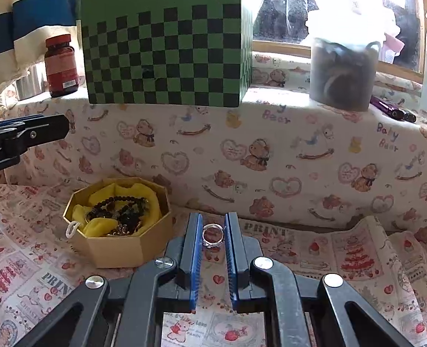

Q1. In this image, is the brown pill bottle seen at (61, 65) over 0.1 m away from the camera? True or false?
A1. true

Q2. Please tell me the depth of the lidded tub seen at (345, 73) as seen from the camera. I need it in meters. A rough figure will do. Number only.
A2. 0.19

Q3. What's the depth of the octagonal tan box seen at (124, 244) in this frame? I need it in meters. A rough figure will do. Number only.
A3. 0.19

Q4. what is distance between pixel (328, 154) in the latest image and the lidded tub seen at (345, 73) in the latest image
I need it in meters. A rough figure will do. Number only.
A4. 0.09

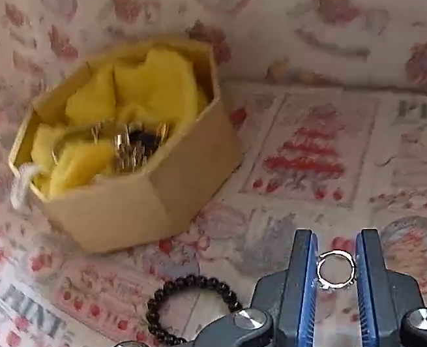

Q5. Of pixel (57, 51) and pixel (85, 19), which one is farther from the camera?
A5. pixel (57, 51)

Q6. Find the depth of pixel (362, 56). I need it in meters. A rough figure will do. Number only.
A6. 0.20

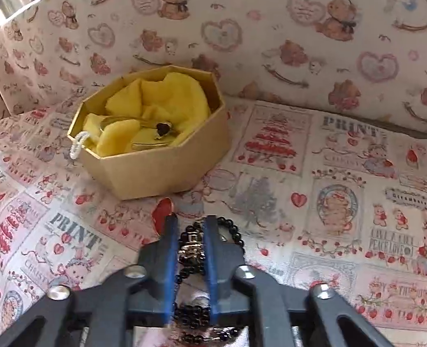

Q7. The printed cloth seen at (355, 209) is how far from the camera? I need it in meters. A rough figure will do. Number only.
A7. 0.15

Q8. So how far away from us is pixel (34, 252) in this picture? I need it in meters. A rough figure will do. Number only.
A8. 0.15

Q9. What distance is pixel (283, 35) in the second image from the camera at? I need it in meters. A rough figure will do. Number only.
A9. 0.21

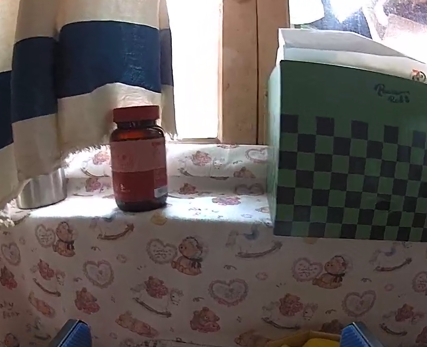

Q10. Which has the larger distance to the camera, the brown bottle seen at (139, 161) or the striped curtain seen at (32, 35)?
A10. brown bottle

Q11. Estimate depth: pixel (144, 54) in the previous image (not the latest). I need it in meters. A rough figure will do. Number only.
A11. 0.23

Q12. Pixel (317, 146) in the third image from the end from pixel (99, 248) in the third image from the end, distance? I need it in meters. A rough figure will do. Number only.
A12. 0.12

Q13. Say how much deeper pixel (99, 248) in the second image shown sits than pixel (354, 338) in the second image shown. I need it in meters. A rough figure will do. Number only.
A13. 0.05

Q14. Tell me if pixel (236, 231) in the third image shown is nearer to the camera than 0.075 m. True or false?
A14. false

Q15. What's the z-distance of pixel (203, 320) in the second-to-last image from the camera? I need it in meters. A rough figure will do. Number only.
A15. 0.12

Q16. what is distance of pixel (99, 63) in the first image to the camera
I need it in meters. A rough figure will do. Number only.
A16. 0.20

